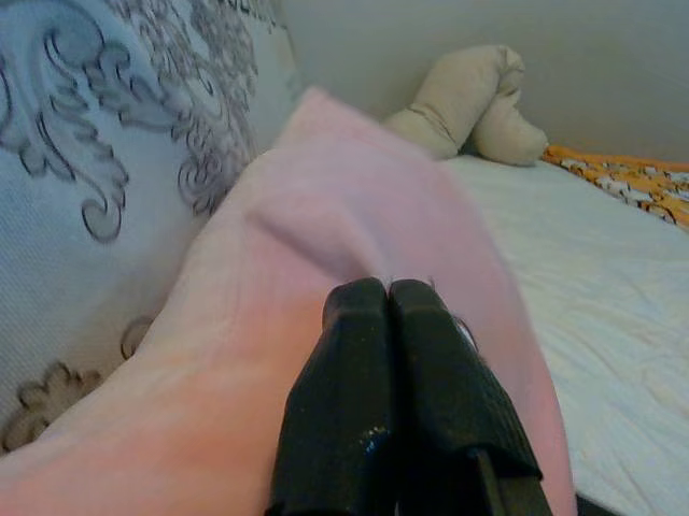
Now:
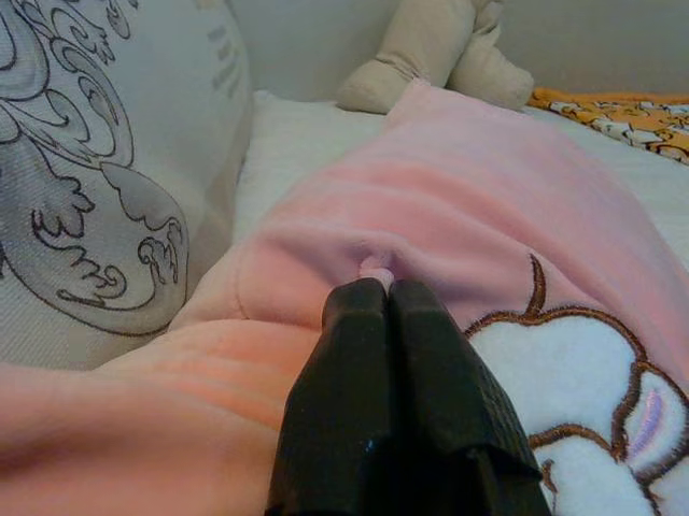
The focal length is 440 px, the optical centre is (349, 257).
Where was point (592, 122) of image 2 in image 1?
[596, 179]
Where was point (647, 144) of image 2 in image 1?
[639, 202]
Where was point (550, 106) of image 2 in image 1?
[561, 163]
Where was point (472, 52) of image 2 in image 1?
[493, 110]
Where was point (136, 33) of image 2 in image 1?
[250, 98]
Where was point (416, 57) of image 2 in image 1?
[444, 110]
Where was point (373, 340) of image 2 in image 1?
on the gripper
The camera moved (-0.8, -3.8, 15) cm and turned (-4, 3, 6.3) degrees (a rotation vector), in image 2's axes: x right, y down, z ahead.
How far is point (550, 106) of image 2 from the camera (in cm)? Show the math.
Match in image 1: (561, 163)
Lens distortion: small
Without the rotation = (561, 163) rotated by (4, -3, -6.3) degrees = (524, 111)
Disparity in x = 524 - 550 = -26 px
Pixels from centre = 524 - 349 = 175 px
Depth = (focal length · move right - pixels from centre · move ahead) / disparity = (440 · (-0.8) - 175 · 15) / (-26) = (-352 - 2625) / (-26) = -2977 / (-26) = 114.5 cm
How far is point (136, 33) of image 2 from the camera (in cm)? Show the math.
Match in image 1: (250, 98)
Lens distortion: small
Without the rotation = (250, 98) rotated by (4, -3, -6.3) degrees = (203, 74)
Disparity in x = 203 - 136 = 67 px
Pixels from centre = 203 - 349 = -146 px
Depth = (focal length · move right - pixels from centre · move ahead) / disparity = (440 · (-0.8) - (-146) · 15) / 67 = (-352 - (-2190)) / 67 = 1838 / 67 = 27.4 cm
